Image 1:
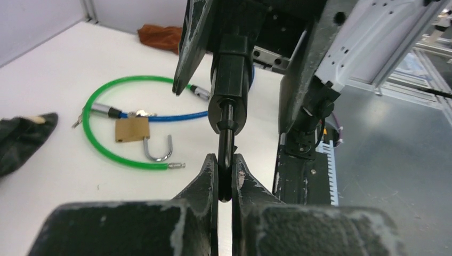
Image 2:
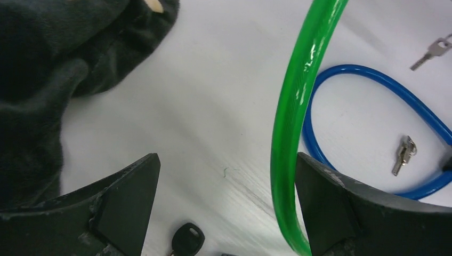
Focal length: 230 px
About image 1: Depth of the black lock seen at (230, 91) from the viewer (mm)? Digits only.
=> 133
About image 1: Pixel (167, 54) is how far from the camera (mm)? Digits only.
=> 706
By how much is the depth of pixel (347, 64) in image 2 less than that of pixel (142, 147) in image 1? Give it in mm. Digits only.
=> 158
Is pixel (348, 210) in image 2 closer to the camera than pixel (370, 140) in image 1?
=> Yes.
